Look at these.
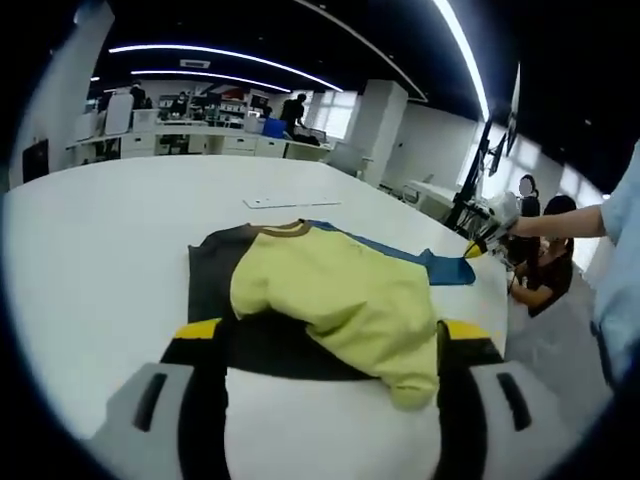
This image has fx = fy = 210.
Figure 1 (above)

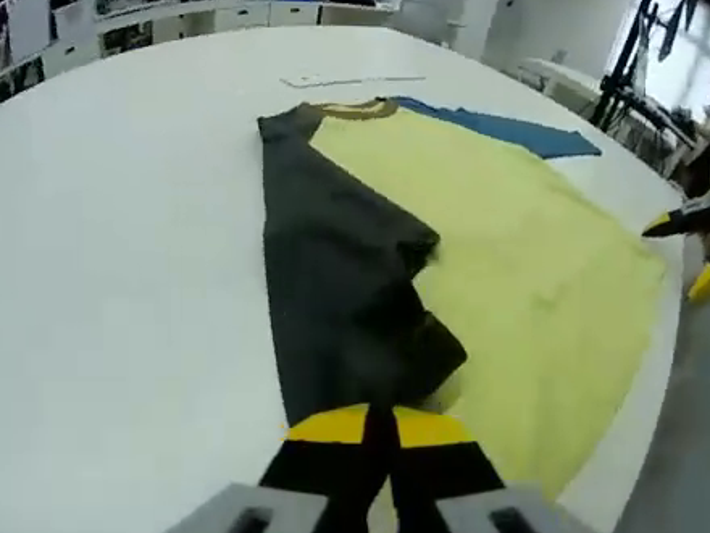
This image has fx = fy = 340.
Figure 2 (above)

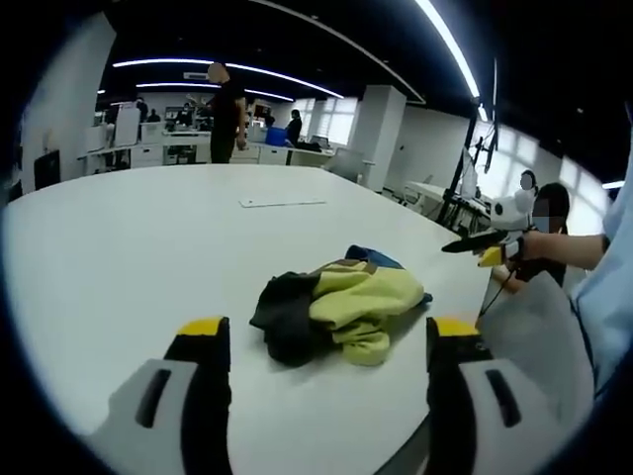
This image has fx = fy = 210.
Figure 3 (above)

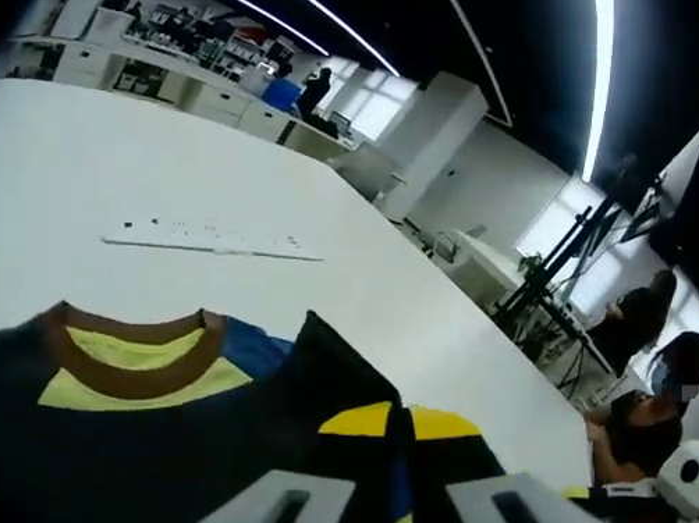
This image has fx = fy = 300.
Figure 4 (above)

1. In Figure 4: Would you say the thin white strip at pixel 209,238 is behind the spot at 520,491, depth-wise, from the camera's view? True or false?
True.
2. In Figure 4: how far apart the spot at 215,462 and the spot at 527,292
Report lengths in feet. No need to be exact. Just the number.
3
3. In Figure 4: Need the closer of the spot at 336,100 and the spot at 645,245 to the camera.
spot at 645,245
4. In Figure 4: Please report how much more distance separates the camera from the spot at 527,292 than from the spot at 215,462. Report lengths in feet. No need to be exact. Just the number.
2
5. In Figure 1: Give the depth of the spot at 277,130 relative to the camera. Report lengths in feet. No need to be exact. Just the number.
8
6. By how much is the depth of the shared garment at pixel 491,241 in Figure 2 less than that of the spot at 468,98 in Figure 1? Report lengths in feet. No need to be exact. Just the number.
8
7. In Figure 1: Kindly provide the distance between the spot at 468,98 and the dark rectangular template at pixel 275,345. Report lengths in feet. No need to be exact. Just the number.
16
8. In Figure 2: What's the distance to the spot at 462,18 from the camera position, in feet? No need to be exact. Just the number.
10
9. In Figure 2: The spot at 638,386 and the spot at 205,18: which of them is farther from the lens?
spot at 205,18
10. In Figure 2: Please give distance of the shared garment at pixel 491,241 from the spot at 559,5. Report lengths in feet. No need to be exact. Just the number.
17
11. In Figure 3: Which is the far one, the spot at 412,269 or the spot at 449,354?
spot at 412,269
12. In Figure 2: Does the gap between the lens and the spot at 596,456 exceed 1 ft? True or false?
False.
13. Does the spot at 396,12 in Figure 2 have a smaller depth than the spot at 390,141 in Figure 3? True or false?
True.
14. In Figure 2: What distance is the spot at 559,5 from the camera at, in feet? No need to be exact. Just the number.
10
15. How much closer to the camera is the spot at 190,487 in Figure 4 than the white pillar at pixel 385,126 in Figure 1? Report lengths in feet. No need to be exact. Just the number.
12
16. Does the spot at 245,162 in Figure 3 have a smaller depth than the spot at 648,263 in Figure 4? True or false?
True.
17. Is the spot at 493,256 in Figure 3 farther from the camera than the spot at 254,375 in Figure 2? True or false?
True.
